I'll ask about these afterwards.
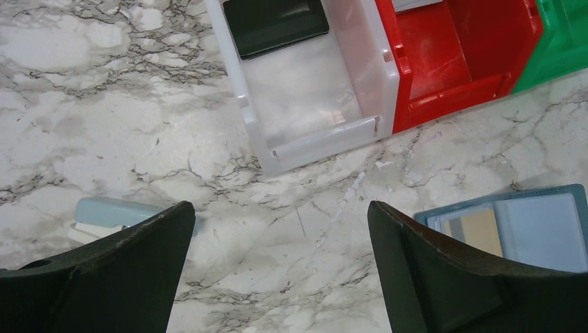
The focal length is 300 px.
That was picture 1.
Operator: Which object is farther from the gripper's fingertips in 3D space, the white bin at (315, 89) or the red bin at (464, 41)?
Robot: red bin
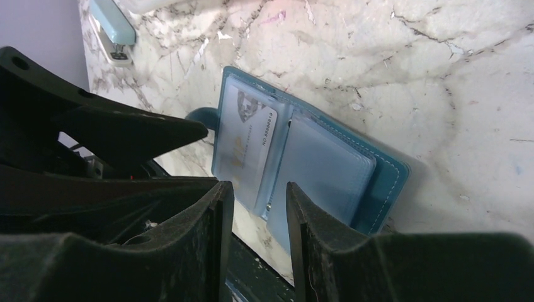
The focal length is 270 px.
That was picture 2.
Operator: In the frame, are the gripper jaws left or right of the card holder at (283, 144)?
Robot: left
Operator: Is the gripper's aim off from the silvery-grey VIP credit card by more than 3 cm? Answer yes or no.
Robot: No.
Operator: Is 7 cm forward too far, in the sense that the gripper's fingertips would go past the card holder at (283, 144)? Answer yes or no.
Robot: Yes.
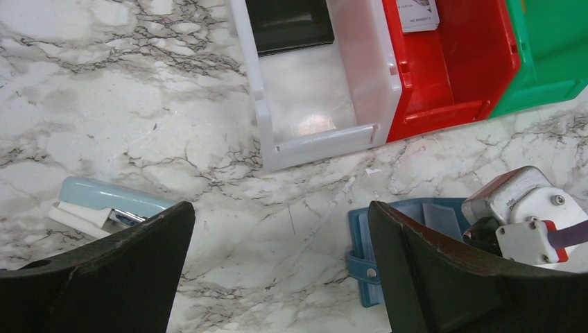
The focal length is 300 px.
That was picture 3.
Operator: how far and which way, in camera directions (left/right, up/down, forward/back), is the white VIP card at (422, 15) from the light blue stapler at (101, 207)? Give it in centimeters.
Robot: 29 to the right / 20 up / 8 forward
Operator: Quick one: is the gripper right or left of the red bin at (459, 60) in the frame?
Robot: left
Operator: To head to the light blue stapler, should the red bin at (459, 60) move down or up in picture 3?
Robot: down
